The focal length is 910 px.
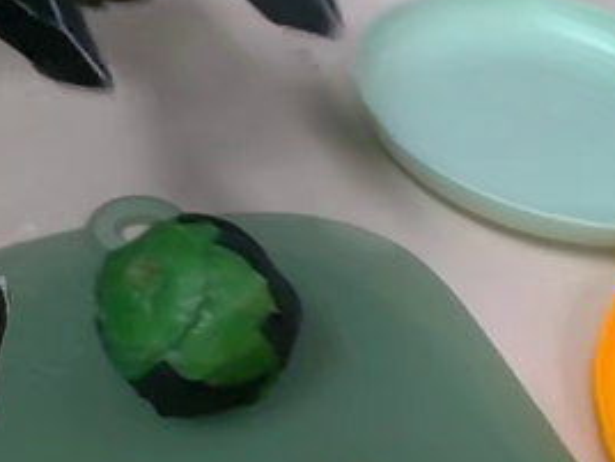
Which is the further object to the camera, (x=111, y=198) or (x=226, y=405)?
(x=111, y=198)

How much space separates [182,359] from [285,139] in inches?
6.97

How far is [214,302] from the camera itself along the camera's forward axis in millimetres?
245

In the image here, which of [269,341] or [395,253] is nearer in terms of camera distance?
[269,341]

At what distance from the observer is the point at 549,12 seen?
505 mm

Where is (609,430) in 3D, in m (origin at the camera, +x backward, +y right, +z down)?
(-0.299, 0.096, 0.064)

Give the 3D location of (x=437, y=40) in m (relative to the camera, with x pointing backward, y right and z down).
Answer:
(-0.485, 0.067, -0.100)

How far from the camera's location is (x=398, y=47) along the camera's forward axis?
0.473 metres

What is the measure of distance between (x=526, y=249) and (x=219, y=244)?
16.4cm

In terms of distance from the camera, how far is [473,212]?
0.379m

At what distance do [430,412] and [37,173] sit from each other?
17.9cm

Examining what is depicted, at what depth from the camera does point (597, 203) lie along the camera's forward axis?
15.67 inches

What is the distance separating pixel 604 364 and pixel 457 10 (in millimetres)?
243

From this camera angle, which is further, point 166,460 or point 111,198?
point 111,198

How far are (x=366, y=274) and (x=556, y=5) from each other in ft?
0.783

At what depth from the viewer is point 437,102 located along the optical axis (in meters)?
0.443

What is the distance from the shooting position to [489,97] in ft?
1.494

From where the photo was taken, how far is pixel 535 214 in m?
0.364

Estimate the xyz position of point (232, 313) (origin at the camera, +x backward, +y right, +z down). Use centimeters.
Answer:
(-24.7, -2.1, 2.3)

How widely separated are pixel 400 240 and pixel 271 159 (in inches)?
2.66

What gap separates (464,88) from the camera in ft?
1.499
